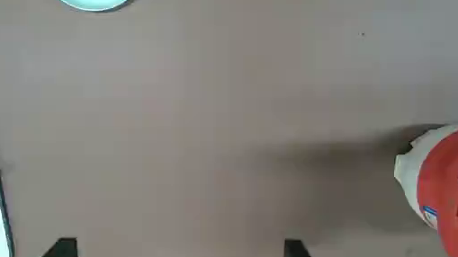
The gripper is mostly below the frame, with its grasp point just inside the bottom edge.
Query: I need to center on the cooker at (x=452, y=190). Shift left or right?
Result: Right.
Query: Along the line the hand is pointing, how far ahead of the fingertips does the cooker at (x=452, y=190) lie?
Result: 285mm.
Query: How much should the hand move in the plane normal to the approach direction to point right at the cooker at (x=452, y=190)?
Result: 323mm right, 61mm down.
